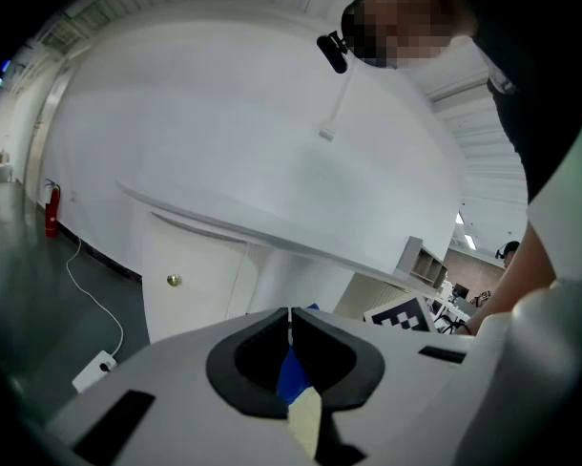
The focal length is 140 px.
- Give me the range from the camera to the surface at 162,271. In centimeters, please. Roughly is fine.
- 24 centimetres.
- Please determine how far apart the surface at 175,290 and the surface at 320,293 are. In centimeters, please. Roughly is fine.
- 86 centimetres.
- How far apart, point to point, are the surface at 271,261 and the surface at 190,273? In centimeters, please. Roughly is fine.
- 56 centimetres.
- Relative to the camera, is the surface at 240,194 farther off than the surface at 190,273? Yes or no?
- Yes.
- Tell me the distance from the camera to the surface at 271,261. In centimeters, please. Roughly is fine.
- 81 centimetres.
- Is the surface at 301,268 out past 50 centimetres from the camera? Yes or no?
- Yes.
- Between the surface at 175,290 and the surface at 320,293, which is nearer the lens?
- The surface at 175,290.
